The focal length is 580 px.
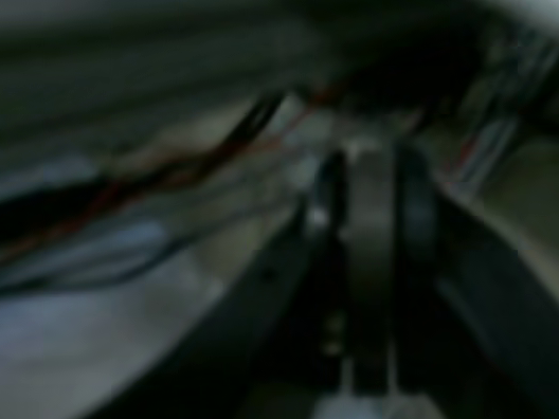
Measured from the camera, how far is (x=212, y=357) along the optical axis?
0.070 metres

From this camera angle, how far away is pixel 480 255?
82 mm

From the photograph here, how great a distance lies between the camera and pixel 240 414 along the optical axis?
6.3cm

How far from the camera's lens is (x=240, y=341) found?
7.3 cm

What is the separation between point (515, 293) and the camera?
0.074 meters

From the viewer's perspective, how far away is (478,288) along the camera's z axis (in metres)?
0.075
